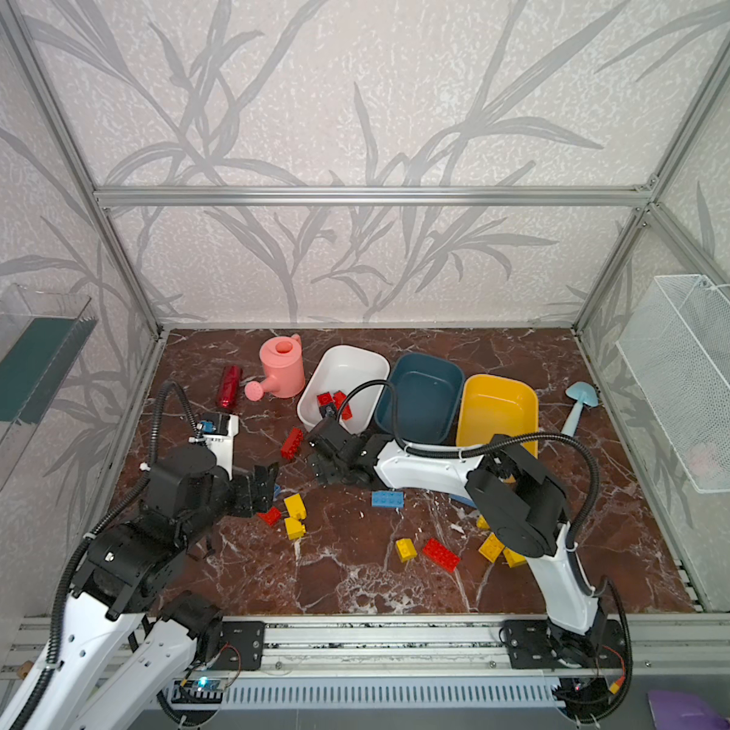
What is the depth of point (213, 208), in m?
1.00
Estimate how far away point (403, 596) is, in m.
0.80
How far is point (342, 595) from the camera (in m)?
0.81
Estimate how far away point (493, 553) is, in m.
0.84
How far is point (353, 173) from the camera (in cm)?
94.4
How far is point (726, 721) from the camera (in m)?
0.67
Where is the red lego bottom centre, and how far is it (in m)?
(436, 551), 0.832 m
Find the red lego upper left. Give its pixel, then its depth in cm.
(289, 450), 96.5 cm
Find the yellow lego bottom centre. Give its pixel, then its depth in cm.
(407, 551), 82.9 cm
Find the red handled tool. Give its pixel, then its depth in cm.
(229, 385), 106.3 cm
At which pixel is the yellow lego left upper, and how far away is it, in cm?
(296, 508), 87.6 cm
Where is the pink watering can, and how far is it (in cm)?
(281, 357), 101.6 cm
